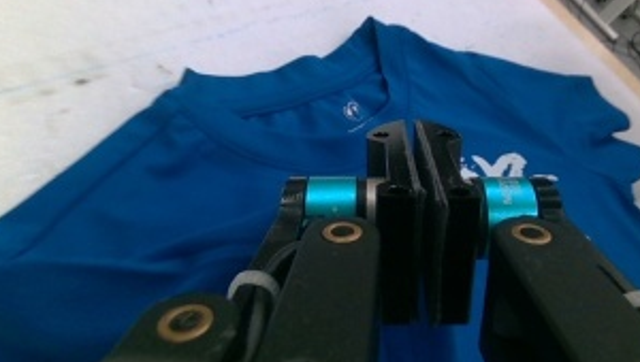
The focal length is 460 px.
Question: Estimate the distance between the camera and point (242, 260). Use cm.
Answer: 17.3 cm

Question: From where this photo was taken, how far away is point (604, 188) (cm)?
Answer: 29.3 cm

Question: what is distance of point (523, 24) to the camera
Use cm.
Answer: 38.7 cm

Question: Along the camera's depth axis, how much farther is point (583, 145) than point (323, 22) (cm)?
Answer: 4.2 cm

Question: Need the camera-distance difference: point (530, 116) minus point (429, 248). Use cm.
Answer: 20.9 cm

Question: What's the as-the-crow-flies distance from point (604, 188) to point (323, 22) (cm)?
Answer: 21.5 cm

